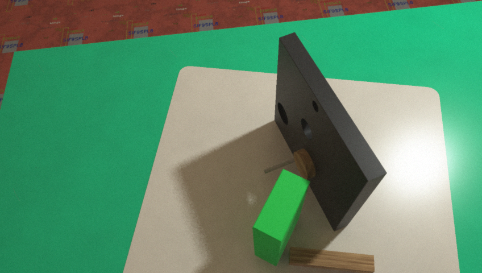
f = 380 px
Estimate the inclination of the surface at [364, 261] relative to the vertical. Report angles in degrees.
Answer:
Roughly 90°.
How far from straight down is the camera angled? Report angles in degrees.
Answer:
Roughly 28°.
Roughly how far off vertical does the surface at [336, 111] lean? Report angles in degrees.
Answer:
Roughly 90°.
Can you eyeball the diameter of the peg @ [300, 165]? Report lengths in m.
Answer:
Roughly 0.04 meters.
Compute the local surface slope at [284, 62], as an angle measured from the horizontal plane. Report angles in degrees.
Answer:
Roughly 90°.
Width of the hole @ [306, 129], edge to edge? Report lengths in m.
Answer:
Roughly 0.03 meters.
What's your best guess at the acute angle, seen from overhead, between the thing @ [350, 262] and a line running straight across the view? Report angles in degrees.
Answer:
Roughly 6°.
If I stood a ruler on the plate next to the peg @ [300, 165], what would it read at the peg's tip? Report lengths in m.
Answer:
Roughly 0.01 meters.
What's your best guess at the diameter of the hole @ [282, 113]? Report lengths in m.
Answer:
Roughly 0.03 meters.
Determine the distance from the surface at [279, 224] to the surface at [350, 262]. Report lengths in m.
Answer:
Roughly 0.15 meters.
